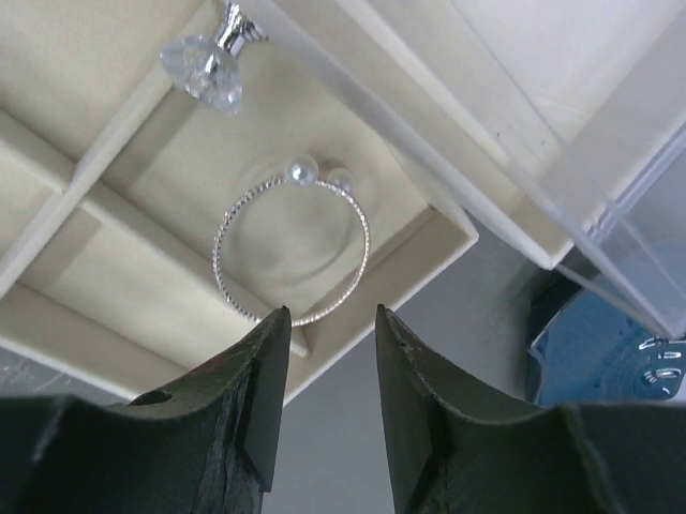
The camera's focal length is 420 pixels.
Question: Order the point at (292, 253) and the point at (620, 153) by distance to the camera: which is closest? Tell me briefly.
Answer: The point at (620, 153) is closer.

Question: What distance is the point at (411, 497) from the camera at (millimeters)? Roughly is fine. Tell me briefly.
Answer: Approximately 78 mm.

Question: How far is the point at (378, 186) from where the picture was taken (millimeters)? Roughly is fine. Tell me briefly.
Answer: Looks like 169 mm.

Question: How far away from the viewer does the point at (170, 329) sit (millimeters)? Roughly is fine. Tell me briefly.
Answer: It's 168 mm away.

